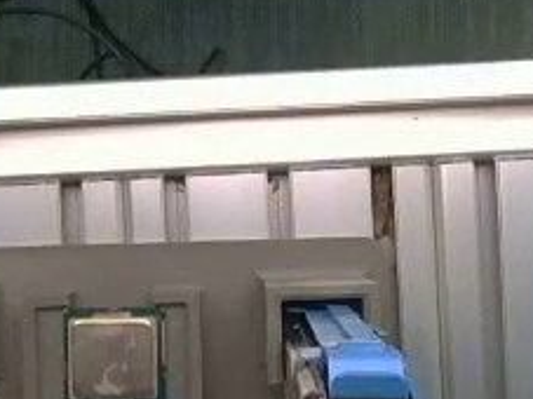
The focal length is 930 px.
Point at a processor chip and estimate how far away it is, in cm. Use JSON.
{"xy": [113, 346], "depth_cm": 33.5}
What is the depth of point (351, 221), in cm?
35.8
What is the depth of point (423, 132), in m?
0.359
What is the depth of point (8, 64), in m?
1.183
